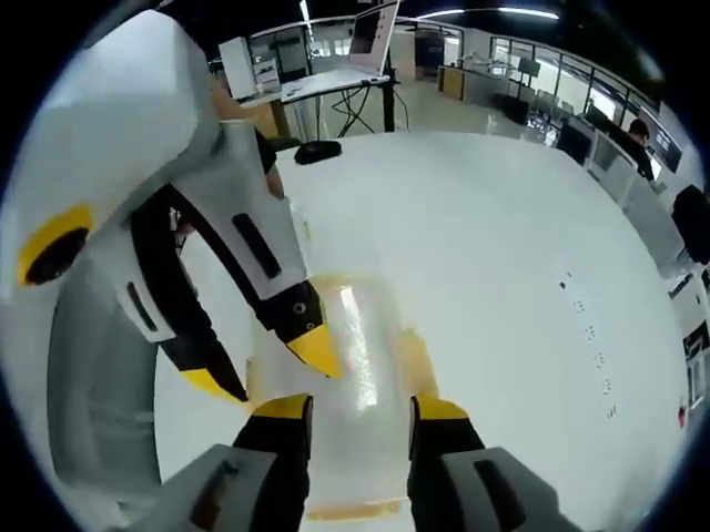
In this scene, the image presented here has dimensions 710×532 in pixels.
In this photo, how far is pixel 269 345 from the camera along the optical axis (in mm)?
235

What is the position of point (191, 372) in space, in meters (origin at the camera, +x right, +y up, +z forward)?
(-0.089, -0.049, 0.097)

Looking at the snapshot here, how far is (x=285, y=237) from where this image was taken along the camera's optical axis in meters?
0.08

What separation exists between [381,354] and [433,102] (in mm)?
4472

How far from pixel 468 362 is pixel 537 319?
11.5 centimetres

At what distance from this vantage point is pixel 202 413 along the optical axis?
0.19 meters

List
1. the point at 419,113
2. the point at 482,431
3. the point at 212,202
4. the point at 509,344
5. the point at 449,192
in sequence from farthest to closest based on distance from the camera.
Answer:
1. the point at 419,113
2. the point at 449,192
3. the point at 509,344
4. the point at 482,431
5. the point at 212,202

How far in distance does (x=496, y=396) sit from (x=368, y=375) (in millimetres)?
135

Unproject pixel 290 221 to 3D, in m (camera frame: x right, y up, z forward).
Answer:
(-0.024, 0.022, 0.080)

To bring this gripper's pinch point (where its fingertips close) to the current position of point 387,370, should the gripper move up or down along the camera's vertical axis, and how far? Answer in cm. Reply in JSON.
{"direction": "down", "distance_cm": 2.9}

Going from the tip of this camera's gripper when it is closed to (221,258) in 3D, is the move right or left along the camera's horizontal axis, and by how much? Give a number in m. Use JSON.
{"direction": "left", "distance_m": 0.062}

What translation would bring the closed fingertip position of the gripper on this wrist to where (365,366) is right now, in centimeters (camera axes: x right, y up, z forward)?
(-0.2, -2.6, 9.0)

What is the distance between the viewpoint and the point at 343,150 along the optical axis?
1.512ft

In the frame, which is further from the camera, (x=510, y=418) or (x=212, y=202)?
(x=510, y=418)

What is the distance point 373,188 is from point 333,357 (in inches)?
12.56

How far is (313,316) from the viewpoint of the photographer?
104 mm

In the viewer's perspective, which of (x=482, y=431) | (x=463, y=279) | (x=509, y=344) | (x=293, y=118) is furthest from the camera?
(x=293, y=118)

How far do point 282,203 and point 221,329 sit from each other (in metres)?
0.24

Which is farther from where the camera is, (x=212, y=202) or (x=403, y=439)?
(x=403, y=439)

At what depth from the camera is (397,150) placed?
448 mm

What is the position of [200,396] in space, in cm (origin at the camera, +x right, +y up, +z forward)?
(-18.0, -13.1, 20.3)

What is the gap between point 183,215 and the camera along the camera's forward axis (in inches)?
2.56

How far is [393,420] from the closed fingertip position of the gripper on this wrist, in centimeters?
9.5

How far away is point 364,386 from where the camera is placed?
207 millimetres

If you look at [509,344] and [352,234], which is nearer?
[509,344]

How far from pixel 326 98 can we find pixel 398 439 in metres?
2.96

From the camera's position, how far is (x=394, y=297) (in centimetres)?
25.6
